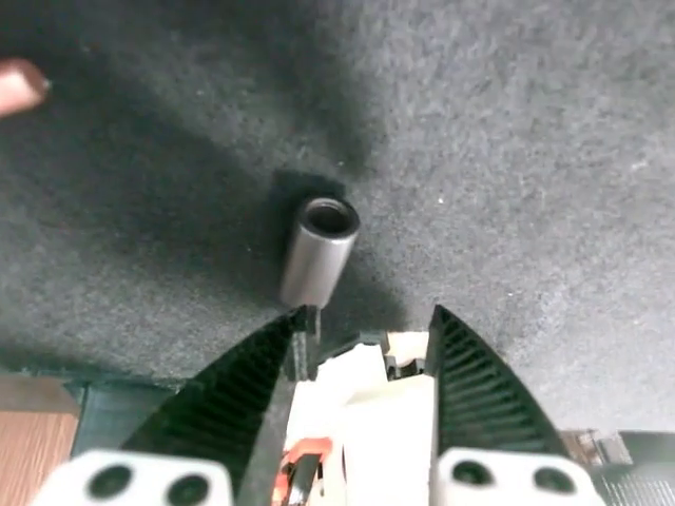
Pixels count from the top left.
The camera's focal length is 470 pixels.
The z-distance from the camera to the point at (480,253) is 16.7 cm.
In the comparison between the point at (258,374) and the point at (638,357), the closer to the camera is the point at (258,374).
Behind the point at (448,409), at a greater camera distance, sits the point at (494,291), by 9.5 cm.
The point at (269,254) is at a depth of 15.8 cm.
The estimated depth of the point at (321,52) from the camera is 10.2 cm.
